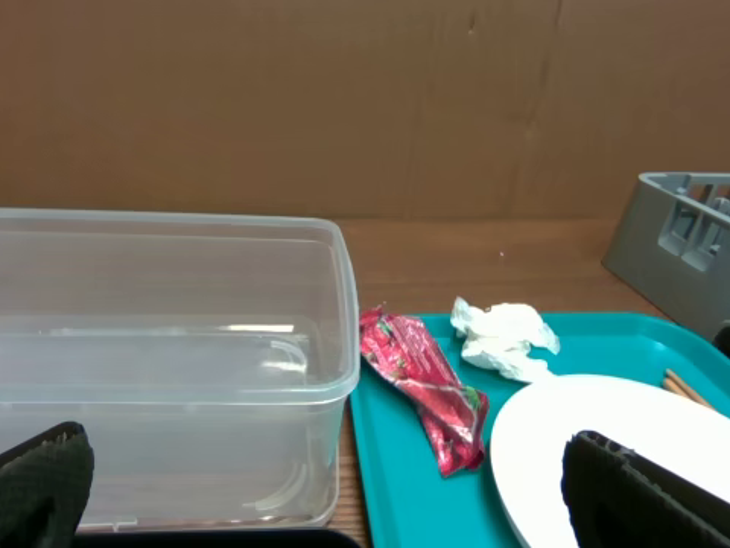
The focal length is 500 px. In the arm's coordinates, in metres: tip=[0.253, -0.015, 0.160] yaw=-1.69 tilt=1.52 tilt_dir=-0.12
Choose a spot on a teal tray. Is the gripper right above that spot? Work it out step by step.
Teal tray: at (431, 510)
Where the gripper would land: below the picture
Gap right in the picture ~ 0.068 m
Gap up in the picture ~ 0.110 m
Picture right, in the arm's axes = (cos(yaw), sin(yaw)) = (cos(-1.69), sin(-1.69)) = (-0.119, -0.993)
Picture up, in the arm's axes = (-sin(yaw), cos(yaw)) = (0.993, -0.119)
Move = gap right * picture right + gap up * picture up = 0.068 * (-0.119, -0.993) + 0.110 * (0.993, -0.119) = (0.101, -0.081) m
Target = tip + move = (0.253, -0.015) + (0.101, -0.081) = (0.354, -0.096) m
Length of the move = sqrt(0.101**2 + (-0.081)**2) = 0.129 m
Lined up (within 0.02 m)? 0.129 >= 0.02, so no
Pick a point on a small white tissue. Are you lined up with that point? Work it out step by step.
Small white tissue: at (502, 329)
Where the gripper would land: below the picture
Gap right in the picture ~ 0.142 m
Gap up in the picture ~ 0.245 m
Picture right, in the arm's axes = (cos(yaw), sin(yaw)) = (cos(-1.69), sin(-1.69)) = (-0.119, -0.993)
Picture up, in the arm's axes = (-sin(yaw), cos(yaw)) = (0.993, -0.119)
Move = gap right * picture right + gap up * picture up = 0.142 * (-0.119, -0.993) + 0.245 * (0.993, -0.119) = (0.226, -0.170) m
Target = tip + move = (0.253, -0.015) + (0.226, -0.170) = (0.479, -0.185) m
Length of the move = sqrt(0.226**2 + (-0.170)**2) = 0.283 m
Lined up (within 0.02 m)? 0.283 >= 0.02, so no
